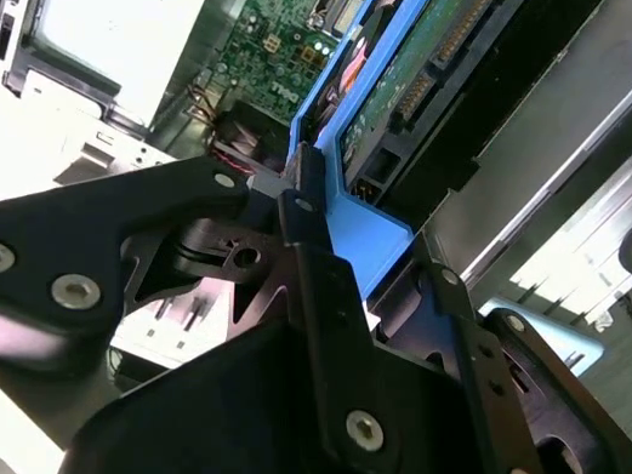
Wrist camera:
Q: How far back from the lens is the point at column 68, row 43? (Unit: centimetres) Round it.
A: 27 cm
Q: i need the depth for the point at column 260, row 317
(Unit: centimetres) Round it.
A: 10 cm
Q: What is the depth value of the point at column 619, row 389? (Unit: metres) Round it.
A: 1.87 m
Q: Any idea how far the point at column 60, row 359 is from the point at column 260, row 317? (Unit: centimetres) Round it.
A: 4 cm
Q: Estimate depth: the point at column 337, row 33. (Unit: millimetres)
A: 391 mm
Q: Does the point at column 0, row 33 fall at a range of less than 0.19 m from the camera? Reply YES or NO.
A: NO
